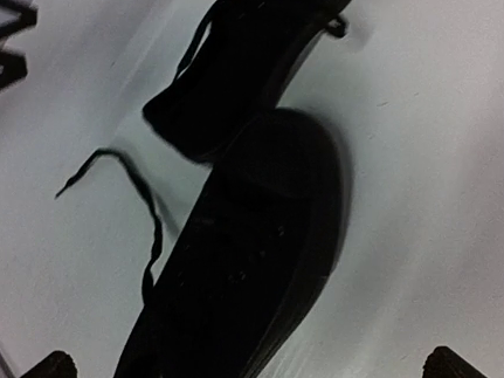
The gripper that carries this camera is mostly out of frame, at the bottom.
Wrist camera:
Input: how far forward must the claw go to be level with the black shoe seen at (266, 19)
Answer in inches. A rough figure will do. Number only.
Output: 8
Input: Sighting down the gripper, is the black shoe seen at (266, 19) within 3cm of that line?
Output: Nope.
